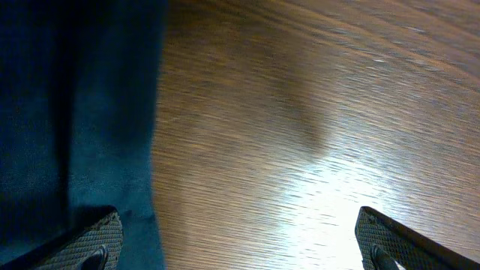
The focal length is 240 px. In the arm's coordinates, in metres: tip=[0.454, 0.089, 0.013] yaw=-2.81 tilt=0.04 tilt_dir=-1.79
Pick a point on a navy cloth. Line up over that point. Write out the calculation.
Navy cloth: pixel (80, 49)
Going straight down, the gripper lands at: (238, 186)
Offset right in the image ≈ -0.056 m
Offset up in the image ≈ 0.062 m
Image right, in the arm's axes = (cos(yaw), sin(yaw)) = (cos(-2.81), sin(-2.81)) = (-0.946, -0.326)
Image up, in the arm's axes = (-sin(yaw), cos(yaw)) = (0.326, -0.946)
Move = offset right · image right + offset up · image up = -0.056 · (-0.946, -0.326) + 0.062 · (0.326, -0.946) = (0.073, -0.040) m
Goal = tip + move = (0.454, 0.089) + (0.073, -0.040) = (0.527, 0.049) m
Distance to move = √(0.073² + (-0.040)²) = 0.083 m
Lined up already (within 0.02 m)? 0.083 ≥ 0.02, so no
